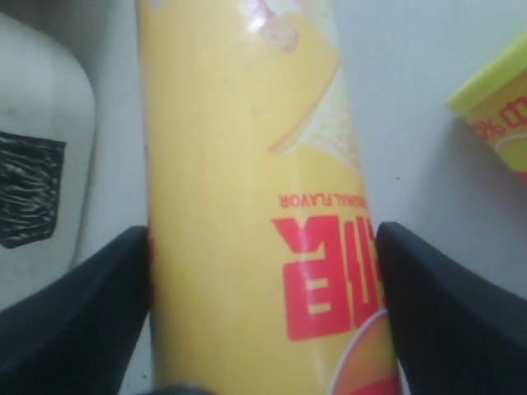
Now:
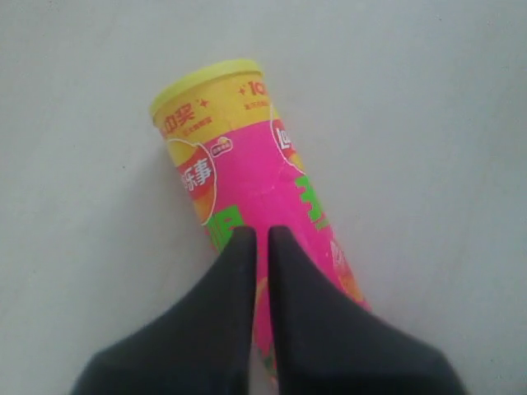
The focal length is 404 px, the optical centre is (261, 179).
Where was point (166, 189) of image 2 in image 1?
[490, 176]
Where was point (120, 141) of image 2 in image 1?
[397, 128]
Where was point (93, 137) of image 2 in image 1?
[359, 135]
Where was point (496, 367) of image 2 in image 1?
out of view
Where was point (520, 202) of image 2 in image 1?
out of view
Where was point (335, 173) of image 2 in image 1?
out of view
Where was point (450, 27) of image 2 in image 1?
out of view
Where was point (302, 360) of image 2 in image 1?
on the gripper
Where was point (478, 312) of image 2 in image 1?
out of view
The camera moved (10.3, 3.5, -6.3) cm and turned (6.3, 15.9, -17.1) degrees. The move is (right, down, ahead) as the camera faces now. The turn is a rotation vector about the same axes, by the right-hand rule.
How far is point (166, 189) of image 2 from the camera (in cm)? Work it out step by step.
Same point in image 1: (490, 176)
Lens distortion: small
With the camera's turn undone = (490, 176) rotated by (-6.3, -15.9, 17.1) degrees = (348, 264)
Disparity in x = 348 - 166 = 182 px
Pixels from centre = 348 - 261 = 87 px
Depth = (focal length · move right - pixels from centre · move ahead) / disparity = (404 · 10.3 - 87 · (-6.3)) / 182 = (4161.2 - (-548.1)) / 182 = 4709.3 / 182 = 25.9 cm
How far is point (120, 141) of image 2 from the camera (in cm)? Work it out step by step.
Same point in image 1: (397, 128)
Lens distortion: small
With the camera's turn undone = (397, 128) rotated by (-6.3, -15.9, 17.1) degrees = (283, 198)
Disparity in x = 283 - 120 = 163 px
Pixels from centre = 283 - 261 = 22 px
Depth = (focal length · move right - pixels from centre · move ahead) / disparity = (404 · 10.3 - 22 · (-6.3)) / 163 = (4161.2 - (-138.6)) / 163 = 4299.8 / 163 = 26.4 cm
